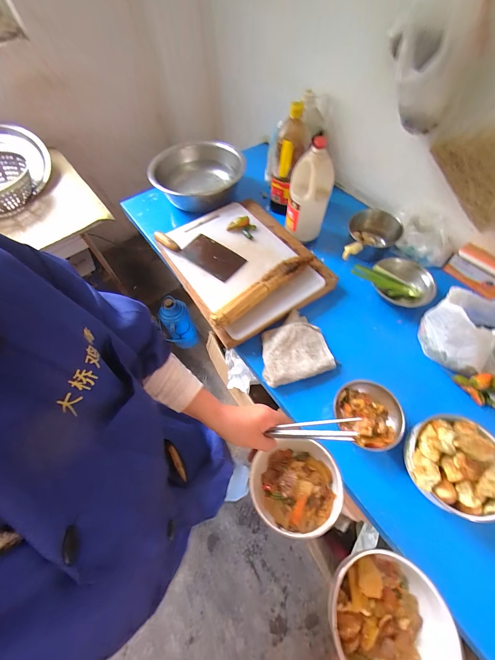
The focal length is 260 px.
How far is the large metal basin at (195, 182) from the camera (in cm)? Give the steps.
Edge pixels: (146, 171), (244, 171)
Real size ≈ 38.0 cm
Size in the image = 244 − 146 = 98 px
Distance = focal length × real size / size in the image = 260 × 38.0 / 98 = 100.8 cm
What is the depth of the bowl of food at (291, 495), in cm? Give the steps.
Edge pixels: (296, 439), (296, 539)
Real size ≈ 16.5 cm
Size in the image = 539 − 439 = 100 px
Distance = focal length × real size / size in the image = 260 × 16.5 / 100 = 42.9 cm
